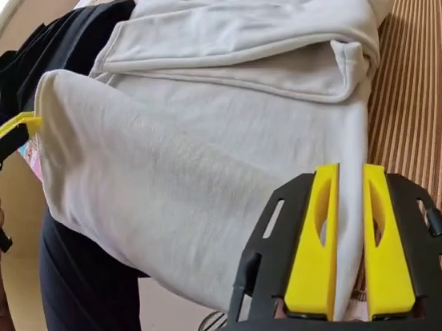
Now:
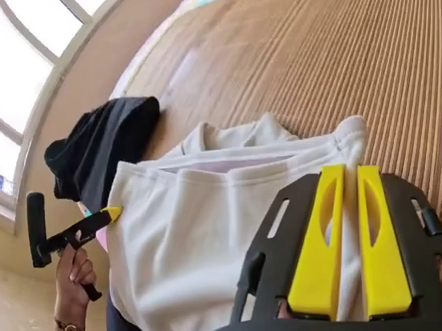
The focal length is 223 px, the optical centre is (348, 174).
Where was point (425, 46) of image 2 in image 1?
[422, 11]
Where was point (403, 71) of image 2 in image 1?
[404, 23]
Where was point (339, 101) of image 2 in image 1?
hidden
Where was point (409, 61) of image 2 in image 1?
[409, 18]
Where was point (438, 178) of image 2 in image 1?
[436, 102]
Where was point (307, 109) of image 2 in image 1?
hidden
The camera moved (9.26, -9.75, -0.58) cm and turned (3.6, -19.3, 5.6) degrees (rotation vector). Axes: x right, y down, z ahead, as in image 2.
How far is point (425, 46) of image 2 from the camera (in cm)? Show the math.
In image 1: (422, 11)
Lens distortion: too large to triangulate
Estimated depth ≈ 29.4 cm
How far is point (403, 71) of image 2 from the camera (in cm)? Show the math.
In image 1: (404, 23)
Lens distortion: too large to triangulate
Estimated depth ≈ 28.9 cm
